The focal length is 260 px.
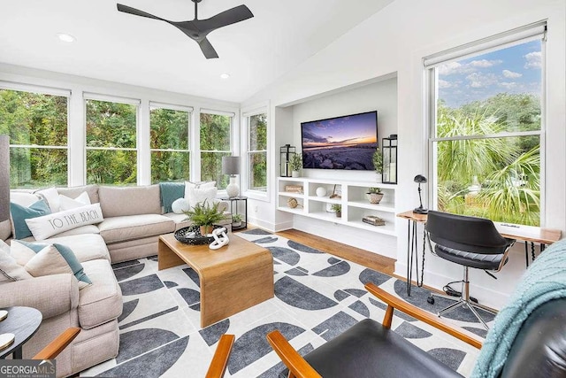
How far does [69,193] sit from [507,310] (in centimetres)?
451

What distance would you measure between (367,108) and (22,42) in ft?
14.2

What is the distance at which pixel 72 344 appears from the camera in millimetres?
1508

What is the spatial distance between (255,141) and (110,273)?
3.86m

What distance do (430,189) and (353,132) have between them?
143cm

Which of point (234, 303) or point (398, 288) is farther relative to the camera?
point (398, 288)

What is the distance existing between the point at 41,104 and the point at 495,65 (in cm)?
550

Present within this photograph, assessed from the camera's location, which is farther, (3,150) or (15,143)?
(15,143)

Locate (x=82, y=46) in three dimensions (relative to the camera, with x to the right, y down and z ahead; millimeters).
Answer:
(-2452, -1743, 3160)

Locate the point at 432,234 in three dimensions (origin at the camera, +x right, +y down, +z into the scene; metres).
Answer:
(1.22, 0.37, 2.11)

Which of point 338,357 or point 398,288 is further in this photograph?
point 398,288

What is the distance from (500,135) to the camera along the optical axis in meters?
2.28

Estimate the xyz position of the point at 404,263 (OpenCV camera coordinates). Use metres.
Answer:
(1.35, 0.82, 2.86)

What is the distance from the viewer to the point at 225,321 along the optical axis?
2037 mm

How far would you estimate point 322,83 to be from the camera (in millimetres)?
3803

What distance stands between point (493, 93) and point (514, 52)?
334 mm

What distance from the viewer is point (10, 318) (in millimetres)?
1151

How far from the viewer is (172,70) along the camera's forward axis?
3980 millimetres

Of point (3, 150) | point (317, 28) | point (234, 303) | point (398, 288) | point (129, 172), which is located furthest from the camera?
point (129, 172)

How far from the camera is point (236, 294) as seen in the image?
2.14 metres

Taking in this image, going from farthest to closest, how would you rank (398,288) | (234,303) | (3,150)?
(398,288) → (234,303) → (3,150)

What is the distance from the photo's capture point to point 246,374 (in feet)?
5.00

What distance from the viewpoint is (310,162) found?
4469 millimetres
